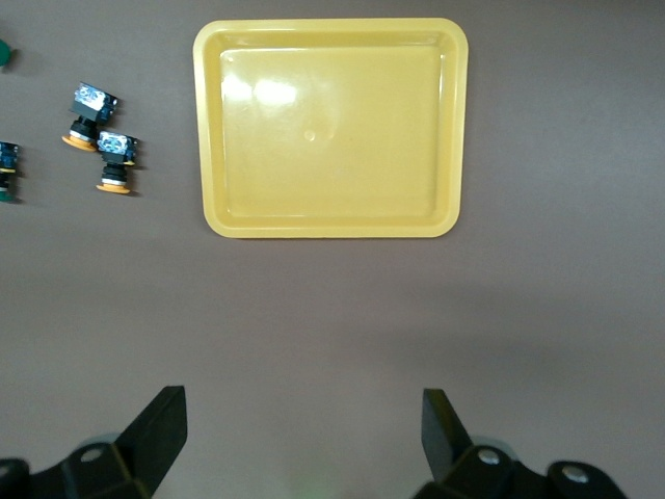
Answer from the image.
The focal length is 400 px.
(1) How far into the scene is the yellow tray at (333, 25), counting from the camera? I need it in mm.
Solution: 484 millimeters
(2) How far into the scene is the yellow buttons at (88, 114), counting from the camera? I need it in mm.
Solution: 505 millimeters
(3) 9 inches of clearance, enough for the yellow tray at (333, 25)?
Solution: no
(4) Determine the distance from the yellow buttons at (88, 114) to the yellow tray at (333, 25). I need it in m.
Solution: 0.326 meters
